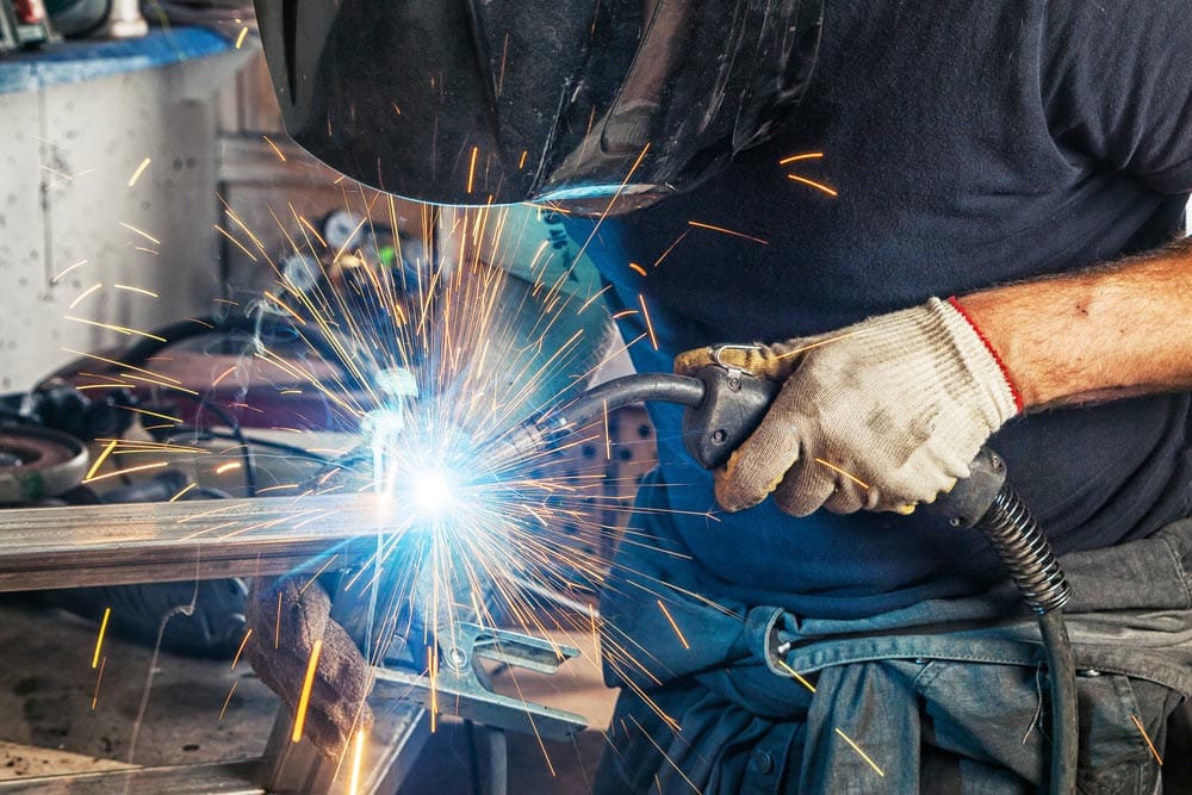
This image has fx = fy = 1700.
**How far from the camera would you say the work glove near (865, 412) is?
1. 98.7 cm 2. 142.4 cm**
1. 98.7 cm

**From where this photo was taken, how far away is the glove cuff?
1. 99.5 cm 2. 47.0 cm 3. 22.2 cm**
1. 99.5 cm

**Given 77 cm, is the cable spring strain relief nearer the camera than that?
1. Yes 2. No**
2. No

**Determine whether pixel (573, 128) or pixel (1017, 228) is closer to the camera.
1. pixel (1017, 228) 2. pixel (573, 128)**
2. pixel (573, 128)

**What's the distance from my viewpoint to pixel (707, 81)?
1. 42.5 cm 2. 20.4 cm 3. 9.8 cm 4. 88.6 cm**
4. 88.6 cm

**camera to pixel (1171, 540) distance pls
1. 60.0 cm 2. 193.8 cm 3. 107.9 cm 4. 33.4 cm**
3. 107.9 cm

